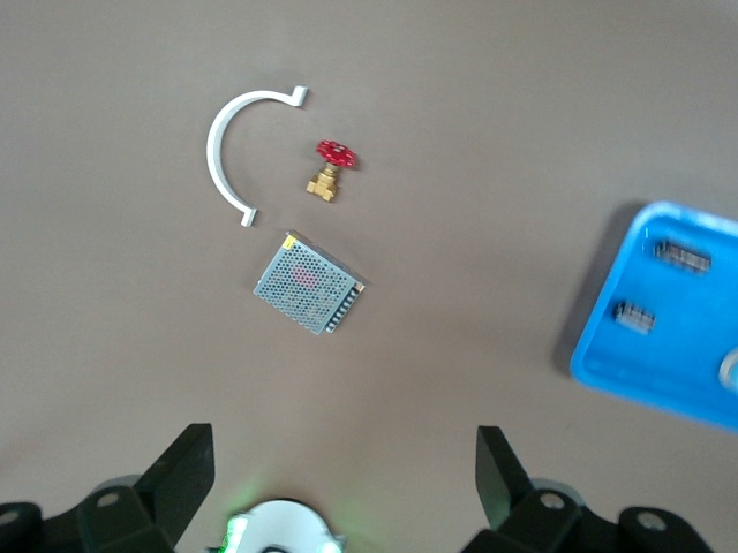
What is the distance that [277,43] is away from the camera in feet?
1.879

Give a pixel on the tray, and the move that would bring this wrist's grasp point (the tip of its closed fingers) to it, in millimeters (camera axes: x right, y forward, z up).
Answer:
[679,350], offset (448, 467, -37)

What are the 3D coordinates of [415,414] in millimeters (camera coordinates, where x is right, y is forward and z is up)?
(66, 688, -204)

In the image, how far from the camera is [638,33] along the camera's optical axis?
54.1 cm

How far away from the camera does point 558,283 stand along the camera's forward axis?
2.042ft

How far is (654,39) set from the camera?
0.542 m

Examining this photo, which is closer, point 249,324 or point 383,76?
point 383,76

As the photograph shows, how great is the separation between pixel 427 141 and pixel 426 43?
119mm

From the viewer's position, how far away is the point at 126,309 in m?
0.679

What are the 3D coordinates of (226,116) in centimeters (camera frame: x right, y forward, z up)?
(-19.2, 58.6, 21.7)

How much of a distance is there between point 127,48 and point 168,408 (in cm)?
52.9

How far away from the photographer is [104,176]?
632mm

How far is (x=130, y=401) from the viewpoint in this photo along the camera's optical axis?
28.26 inches

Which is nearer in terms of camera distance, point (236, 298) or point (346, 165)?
point (346, 165)

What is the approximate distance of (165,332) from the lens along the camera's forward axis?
2.244 feet

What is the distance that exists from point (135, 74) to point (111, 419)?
536mm

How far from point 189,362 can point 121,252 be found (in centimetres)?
19.3

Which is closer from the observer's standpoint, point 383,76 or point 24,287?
point 383,76
